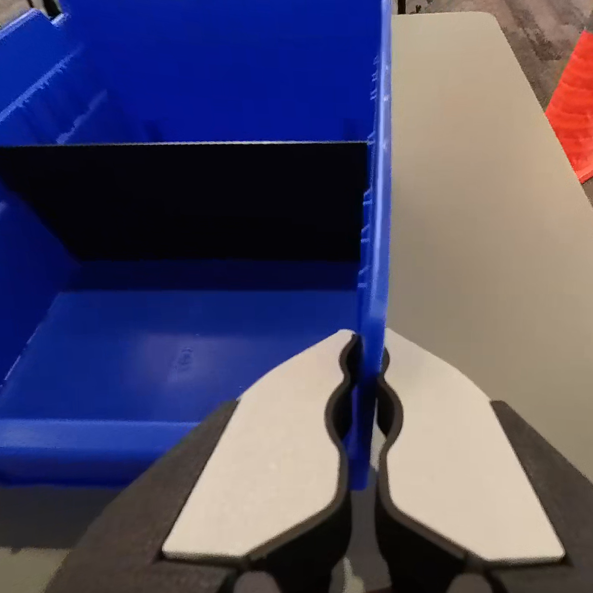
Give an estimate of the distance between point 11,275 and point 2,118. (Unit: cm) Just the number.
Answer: 8.3
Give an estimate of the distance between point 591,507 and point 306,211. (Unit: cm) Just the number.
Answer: 20.3
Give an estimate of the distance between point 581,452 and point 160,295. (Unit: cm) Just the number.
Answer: 24.1
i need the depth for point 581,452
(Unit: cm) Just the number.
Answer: 15.3
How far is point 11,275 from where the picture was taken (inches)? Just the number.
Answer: 9.9
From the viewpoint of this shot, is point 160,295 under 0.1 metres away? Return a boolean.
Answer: False
